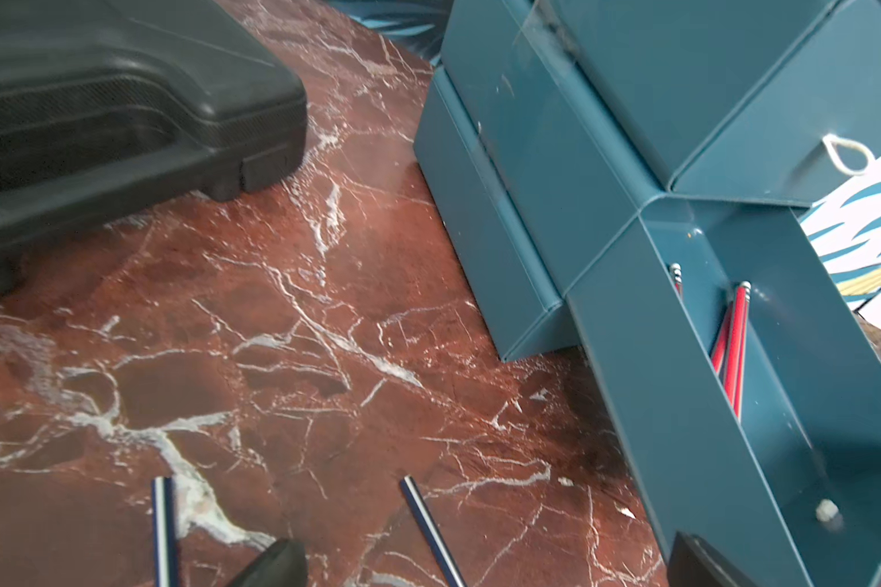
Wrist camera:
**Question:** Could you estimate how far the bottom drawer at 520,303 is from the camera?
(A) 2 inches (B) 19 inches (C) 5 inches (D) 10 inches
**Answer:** (D) 10 inches

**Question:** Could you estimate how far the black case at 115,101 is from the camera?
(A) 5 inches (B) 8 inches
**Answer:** (B) 8 inches

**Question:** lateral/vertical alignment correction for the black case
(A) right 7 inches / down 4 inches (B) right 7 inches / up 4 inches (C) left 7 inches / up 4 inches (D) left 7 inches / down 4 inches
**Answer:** (C) left 7 inches / up 4 inches

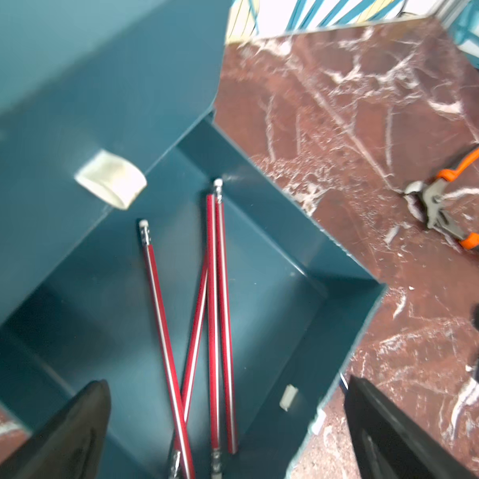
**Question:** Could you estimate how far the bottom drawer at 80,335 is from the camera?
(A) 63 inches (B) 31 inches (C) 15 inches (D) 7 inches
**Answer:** (D) 7 inches

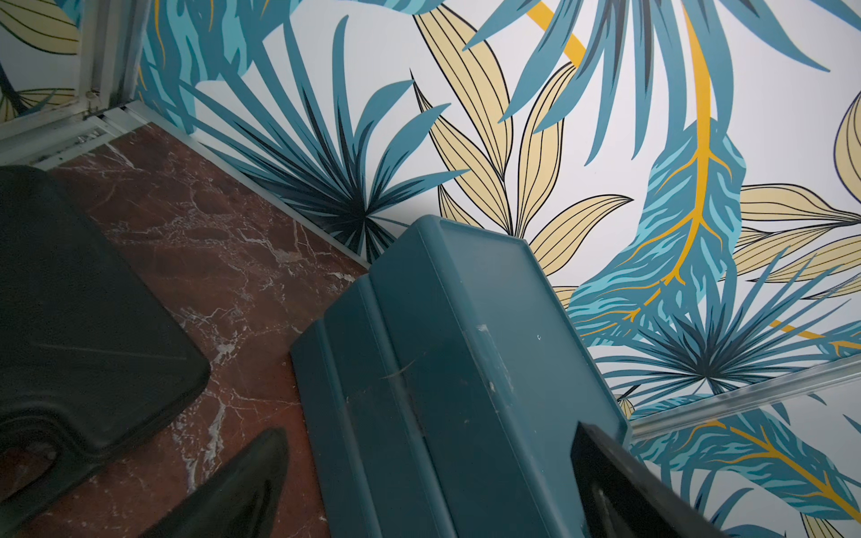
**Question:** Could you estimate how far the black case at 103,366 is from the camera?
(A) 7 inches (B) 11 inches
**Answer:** (A) 7 inches

